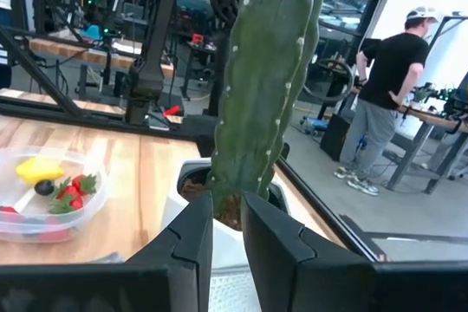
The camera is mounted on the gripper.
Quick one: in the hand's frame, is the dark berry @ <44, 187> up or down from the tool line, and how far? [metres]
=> down by 0.130
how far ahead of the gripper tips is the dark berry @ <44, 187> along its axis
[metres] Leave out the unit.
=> 0.262
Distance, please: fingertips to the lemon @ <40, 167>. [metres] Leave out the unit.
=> 0.404
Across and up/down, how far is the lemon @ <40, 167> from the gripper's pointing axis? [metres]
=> left by 0.260 / down by 0.111
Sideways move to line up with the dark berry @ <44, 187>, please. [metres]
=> left by 0.243
